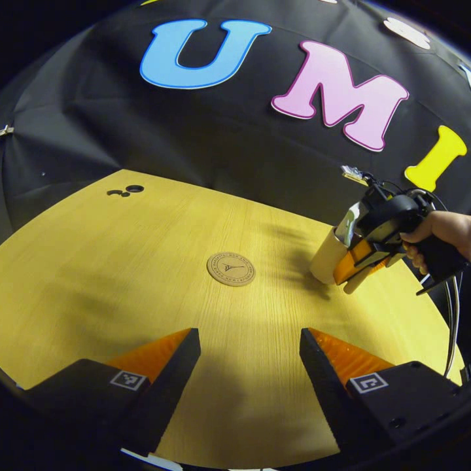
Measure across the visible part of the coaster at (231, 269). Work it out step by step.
True size: about 9.0 cm
Edges: (209, 258), (252, 280)
Size in pixels = sqrt((252 - 209)^2 + (280 - 258)^2) = 48 px
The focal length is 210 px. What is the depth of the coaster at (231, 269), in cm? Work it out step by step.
Distance from the camera = focal length * true size / size in pixels = 210 * 9.0 / 48 = 39.4 cm
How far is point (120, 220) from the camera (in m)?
0.375
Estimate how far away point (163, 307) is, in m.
0.252
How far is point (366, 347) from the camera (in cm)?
27.5
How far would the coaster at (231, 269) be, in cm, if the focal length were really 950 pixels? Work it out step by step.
Distance from the camera = focal length * true size / size in pixels = 950 * 9.0 / 48 = 178.1 cm
